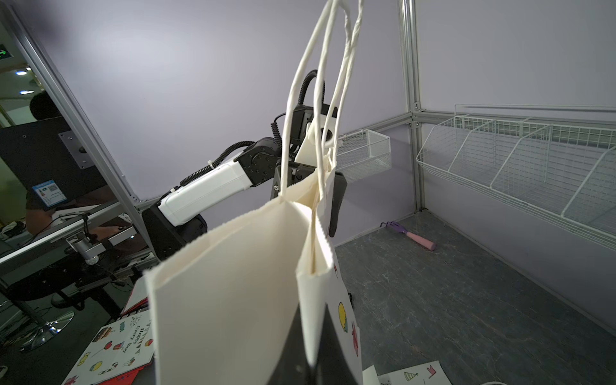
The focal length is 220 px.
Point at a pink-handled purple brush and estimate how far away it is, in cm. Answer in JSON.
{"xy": [394, 225], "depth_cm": 87.6}
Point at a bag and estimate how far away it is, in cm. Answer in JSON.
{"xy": [270, 345], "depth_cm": 6.8}
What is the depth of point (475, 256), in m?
0.68
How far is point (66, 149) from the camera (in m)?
0.67
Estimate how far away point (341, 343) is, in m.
0.07
